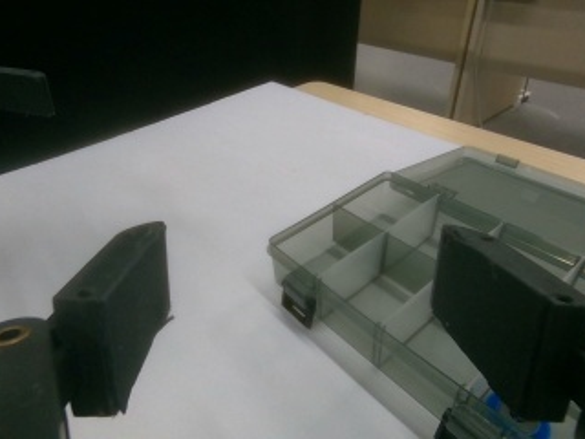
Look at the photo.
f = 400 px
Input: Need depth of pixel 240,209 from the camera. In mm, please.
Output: 371
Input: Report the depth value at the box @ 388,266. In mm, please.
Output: 284
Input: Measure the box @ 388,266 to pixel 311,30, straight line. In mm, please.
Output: 966
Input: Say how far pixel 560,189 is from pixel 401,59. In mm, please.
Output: 2158
